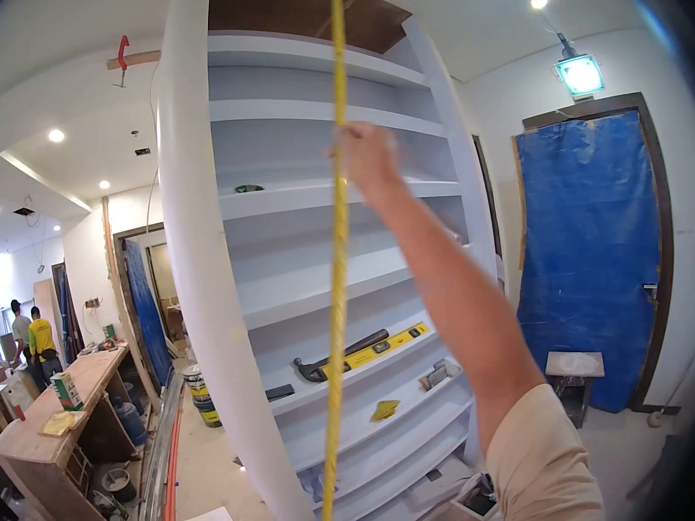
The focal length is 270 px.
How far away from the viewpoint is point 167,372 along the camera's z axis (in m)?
2.946

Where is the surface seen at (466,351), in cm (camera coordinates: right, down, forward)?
(12.0, 8.9, 23.7)

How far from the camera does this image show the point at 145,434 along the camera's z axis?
5.051 ft

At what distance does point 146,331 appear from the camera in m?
2.651

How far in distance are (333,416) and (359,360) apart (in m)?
0.507

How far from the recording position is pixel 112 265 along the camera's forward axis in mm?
2277

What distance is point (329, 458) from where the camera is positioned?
286 millimetres

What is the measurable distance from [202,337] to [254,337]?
1.020 feet

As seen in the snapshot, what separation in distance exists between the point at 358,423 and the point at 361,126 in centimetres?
87.7

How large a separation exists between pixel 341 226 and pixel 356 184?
0.170 ft

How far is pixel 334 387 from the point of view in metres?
0.296

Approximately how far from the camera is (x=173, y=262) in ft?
1.497

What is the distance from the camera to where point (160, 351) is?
2.933 metres

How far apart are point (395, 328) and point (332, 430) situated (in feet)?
2.126

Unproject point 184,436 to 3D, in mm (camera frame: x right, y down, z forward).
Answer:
(-1502, 1703, 1782)

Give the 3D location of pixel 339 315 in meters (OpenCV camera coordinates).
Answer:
(-0.009, 0.063, 0.304)

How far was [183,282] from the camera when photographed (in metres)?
0.456
